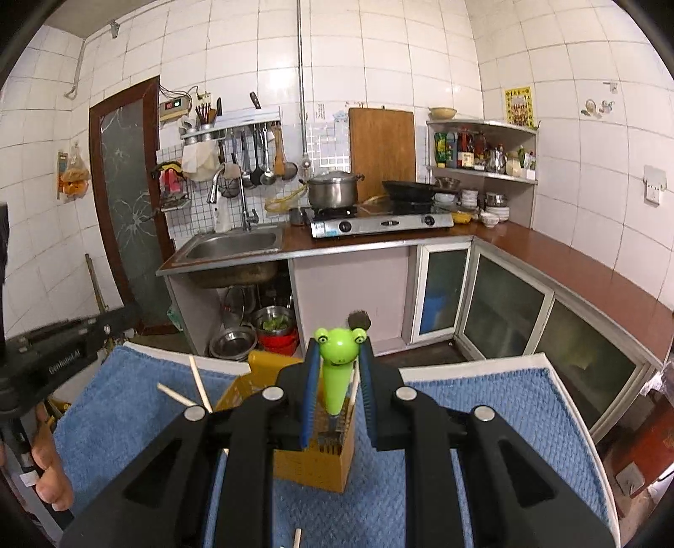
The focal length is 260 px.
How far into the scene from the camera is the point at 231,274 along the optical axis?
1126mm

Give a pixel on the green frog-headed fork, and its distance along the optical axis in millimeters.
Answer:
(337, 380), 120 millimeters

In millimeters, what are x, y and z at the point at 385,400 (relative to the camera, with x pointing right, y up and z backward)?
(15, -40, -76)

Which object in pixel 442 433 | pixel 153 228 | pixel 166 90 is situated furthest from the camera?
pixel 153 228

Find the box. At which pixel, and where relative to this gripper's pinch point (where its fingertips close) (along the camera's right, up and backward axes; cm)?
(314,472), offset (-2.8, -18.6, -10.4)

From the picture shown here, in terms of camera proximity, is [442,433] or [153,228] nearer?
[442,433]

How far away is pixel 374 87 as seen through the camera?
130.8cm

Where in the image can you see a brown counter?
(589, 270)

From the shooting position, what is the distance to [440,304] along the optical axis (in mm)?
1349

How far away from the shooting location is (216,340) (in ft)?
4.331

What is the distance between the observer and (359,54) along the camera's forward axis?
118.9 cm

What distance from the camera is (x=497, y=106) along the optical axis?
130.6cm

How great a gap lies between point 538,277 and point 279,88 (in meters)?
1.644

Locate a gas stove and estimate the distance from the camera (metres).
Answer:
(379,224), 1.151 metres

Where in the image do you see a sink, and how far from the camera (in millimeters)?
(236, 245), 1188 millimeters

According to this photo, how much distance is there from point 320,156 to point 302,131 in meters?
0.190

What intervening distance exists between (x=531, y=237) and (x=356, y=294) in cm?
106.1

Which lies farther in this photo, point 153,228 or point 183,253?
point 153,228

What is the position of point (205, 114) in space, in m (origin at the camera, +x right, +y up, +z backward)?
(-0.751, 0.926, -1.123)

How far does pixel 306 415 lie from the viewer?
0.072 m

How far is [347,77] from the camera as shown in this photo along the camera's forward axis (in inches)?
49.35

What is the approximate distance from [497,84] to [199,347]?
257.1 centimetres
